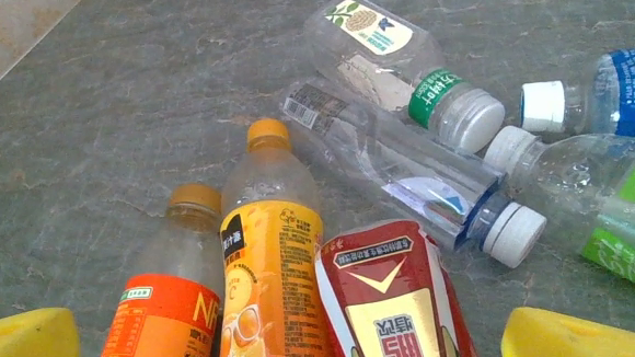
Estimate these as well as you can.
<question>Which direction, left or right, in the camera's frame, would you tell someone to slide the gripper so it sits level with the red-and-gold pack near 405,336 side to side?</question>
<answer>right</answer>
<question>Which way would a fan aimed from the orange-label bottle near 154,347 at the blue-label bottle near 591,100 push the air, right or left as seen by the camera?</question>
<answer>right</answer>
<question>Which way would a fan aimed from the blue-label bottle near 591,100 at the orange juice bottle near 268,314 push the air, left or right as seen by the camera?</question>
<answer>left</answer>
<question>After a vertical cut through the gripper's center, which piece, left or right, should I keep to hold on to the orange-label bottle near 154,347?</question>
<answer>left</answer>
<question>Which way would a fan aimed from the red-and-gold pack near 405,336 at the orange juice bottle near 268,314 push the air, right or left as seen by the camera?</question>
<answer>left</answer>
